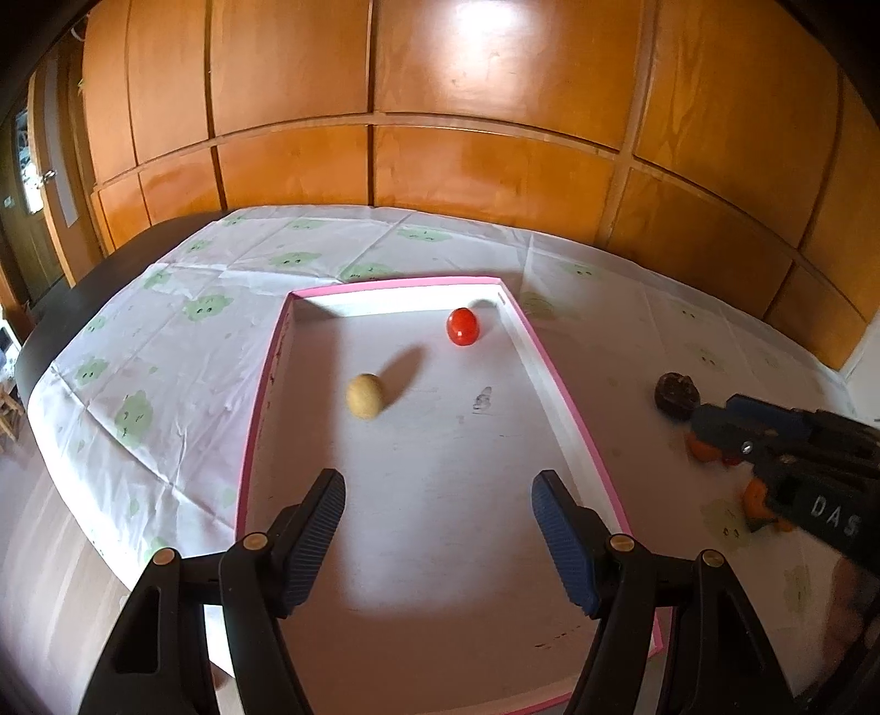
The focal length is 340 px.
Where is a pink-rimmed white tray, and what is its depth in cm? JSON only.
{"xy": [556, 380], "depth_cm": 20.8}
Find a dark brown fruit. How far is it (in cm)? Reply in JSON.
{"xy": [677, 395], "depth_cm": 22.7}
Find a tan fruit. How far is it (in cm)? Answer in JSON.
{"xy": [364, 395], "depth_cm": 19.7}
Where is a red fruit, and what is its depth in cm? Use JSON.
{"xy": [462, 326], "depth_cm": 25.1}
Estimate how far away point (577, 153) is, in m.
0.367
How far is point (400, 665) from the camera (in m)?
0.115
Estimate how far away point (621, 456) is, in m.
0.205
